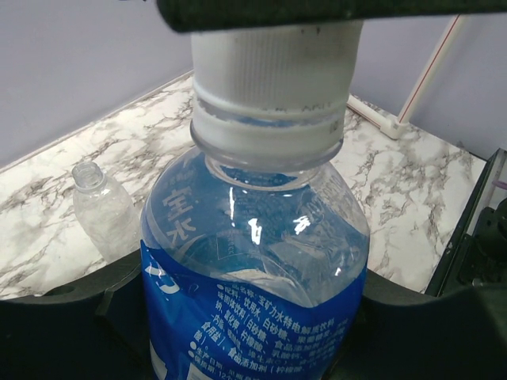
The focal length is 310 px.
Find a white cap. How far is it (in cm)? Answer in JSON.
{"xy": [272, 86], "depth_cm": 5.9}
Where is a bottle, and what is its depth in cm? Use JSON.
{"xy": [104, 210], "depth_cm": 35.5}
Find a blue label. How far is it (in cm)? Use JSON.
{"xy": [217, 328], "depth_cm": 6.4}
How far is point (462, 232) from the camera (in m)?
0.579
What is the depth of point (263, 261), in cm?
6.7
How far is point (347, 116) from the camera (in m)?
0.762
